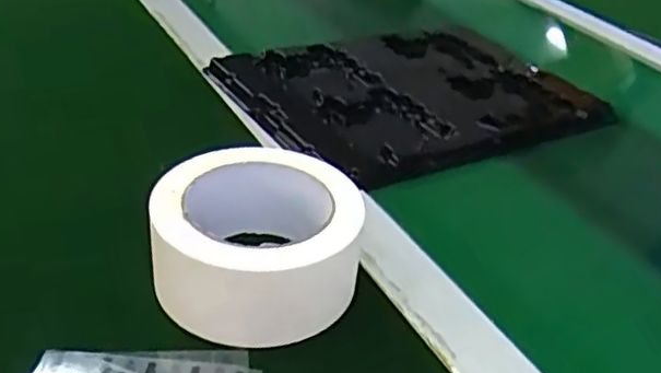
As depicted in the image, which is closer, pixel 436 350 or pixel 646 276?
pixel 436 350

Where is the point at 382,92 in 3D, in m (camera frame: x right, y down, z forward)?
(0.046, -0.082, 0.627)

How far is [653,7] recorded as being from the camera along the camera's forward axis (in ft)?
3.502

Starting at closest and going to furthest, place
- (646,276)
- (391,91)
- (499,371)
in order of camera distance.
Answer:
(499,371) < (646,276) < (391,91)

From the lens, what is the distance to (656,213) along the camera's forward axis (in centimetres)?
55.5

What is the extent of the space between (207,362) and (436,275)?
13.5 cm

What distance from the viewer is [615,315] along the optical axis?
53.8cm

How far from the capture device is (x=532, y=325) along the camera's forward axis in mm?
547

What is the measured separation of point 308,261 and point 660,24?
93.0 centimetres

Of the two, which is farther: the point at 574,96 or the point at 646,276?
the point at 574,96

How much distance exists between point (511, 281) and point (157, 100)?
0.359m

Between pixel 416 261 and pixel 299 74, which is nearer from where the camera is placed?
pixel 416 261

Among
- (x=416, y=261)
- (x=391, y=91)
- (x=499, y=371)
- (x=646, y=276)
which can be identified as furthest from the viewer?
(x=391, y=91)

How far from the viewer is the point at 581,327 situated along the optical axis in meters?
0.541

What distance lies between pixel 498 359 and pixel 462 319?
0.030m

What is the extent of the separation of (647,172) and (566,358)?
0.166 meters

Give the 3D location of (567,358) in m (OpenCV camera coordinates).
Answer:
(0.180, 0.130, 0.538)

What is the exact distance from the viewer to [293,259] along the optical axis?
357mm

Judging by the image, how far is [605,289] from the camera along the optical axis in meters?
0.544

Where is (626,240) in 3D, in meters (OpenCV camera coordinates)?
(0.231, 0.042, 0.551)

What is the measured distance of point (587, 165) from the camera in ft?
1.891

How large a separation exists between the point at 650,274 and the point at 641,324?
3.9cm

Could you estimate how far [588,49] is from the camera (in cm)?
132.0
